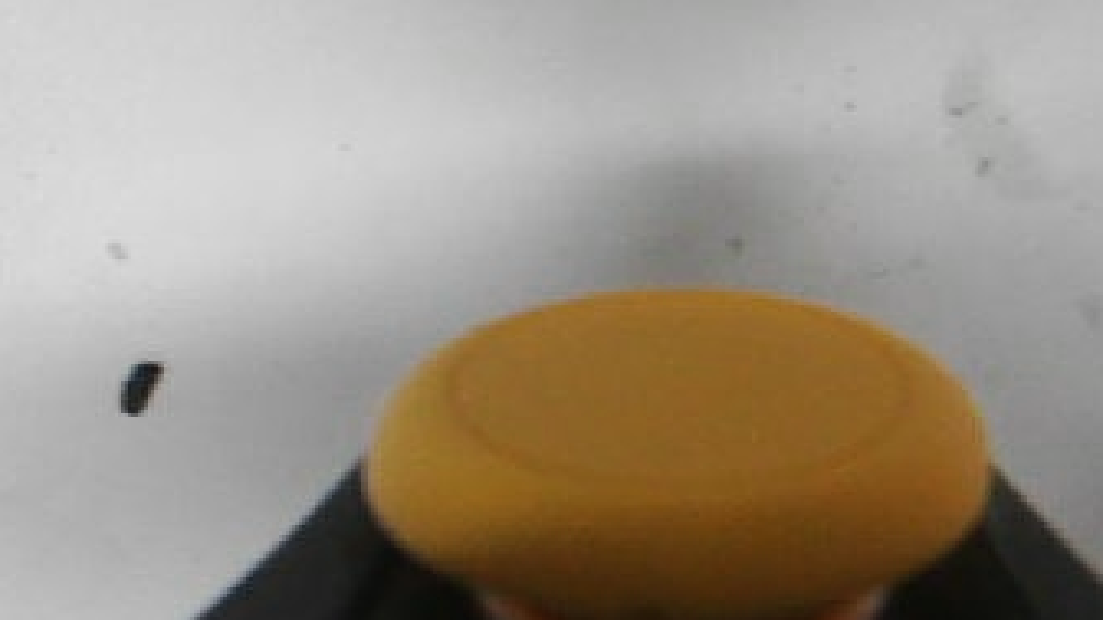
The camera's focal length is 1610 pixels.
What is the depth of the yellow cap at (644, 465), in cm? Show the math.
Physical size ≈ 3.9 cm
Edges: (369, 465), (989, 465)
Size in the image = 989 − 369 = 620 px
Depth = focal length × physical size / size in the image = 1610 × 3.9 / 620 = 10.1 cm
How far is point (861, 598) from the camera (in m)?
0.095
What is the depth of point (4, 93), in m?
0.154
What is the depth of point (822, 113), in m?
0.156
